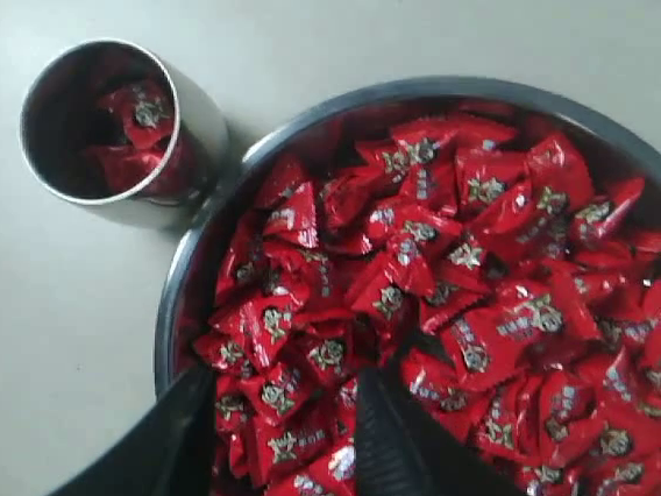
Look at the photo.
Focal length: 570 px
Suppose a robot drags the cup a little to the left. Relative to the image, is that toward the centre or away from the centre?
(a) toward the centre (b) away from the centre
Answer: (b) away from the centre
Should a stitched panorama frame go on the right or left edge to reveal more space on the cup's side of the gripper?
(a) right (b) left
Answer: (b) left
